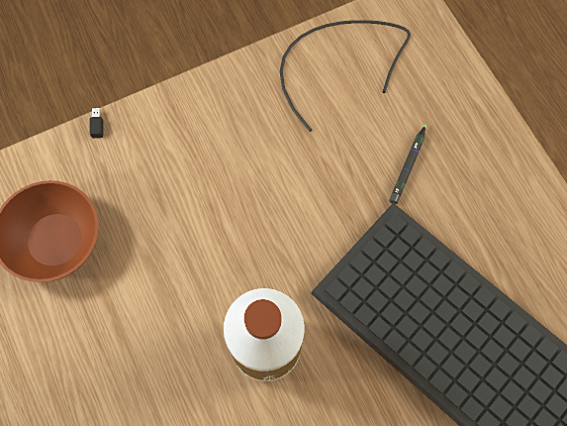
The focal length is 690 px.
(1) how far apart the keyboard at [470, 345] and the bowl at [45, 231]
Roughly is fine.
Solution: about 45 cm
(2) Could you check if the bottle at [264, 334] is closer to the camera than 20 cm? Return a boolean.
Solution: false
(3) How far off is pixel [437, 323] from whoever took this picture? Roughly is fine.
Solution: about 68 cm
